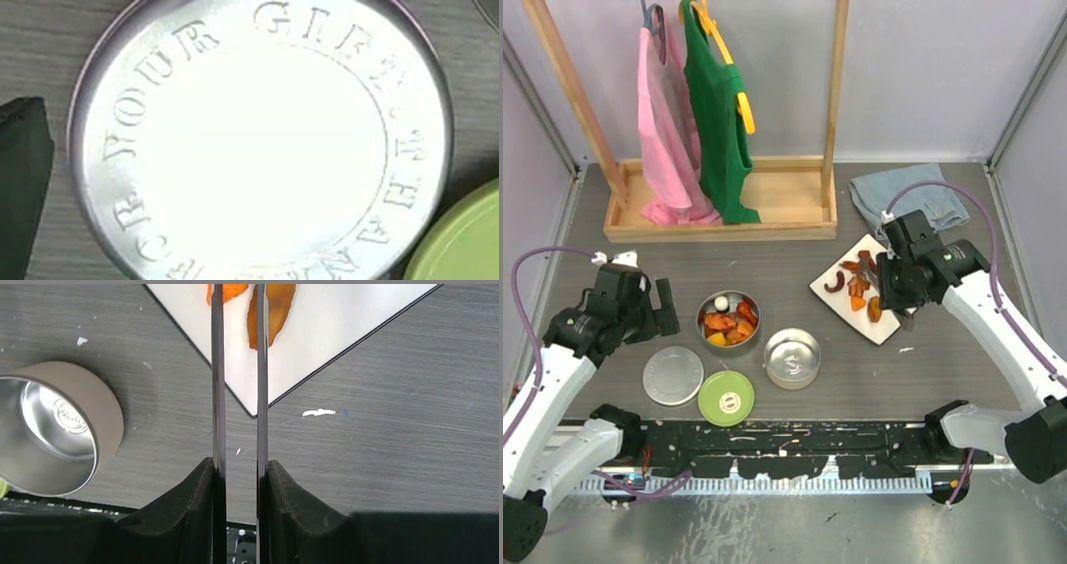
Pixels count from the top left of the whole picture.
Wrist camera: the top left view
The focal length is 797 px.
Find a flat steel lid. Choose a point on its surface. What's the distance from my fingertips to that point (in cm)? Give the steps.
Where the fingertips would meet: at (280, 118), depth ≈ 14.9 cm
Flat steel lid: at (262, 137), depth ≈ 26.7 cm
Forward = object depth − fingertip depth = 26.7 − 14.9 = 11.8 cm
Right of the fingertips ≈ -0.8 cm
Down from the fingertips ≈ 2.0 cm
Total distance = √(forward² + right² + down²) = √(11.8² + (-0.8)² + 2.0²) = 12.0 cm
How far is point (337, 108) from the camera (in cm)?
26.8
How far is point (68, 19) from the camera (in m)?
0.261
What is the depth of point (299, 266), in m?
0.282
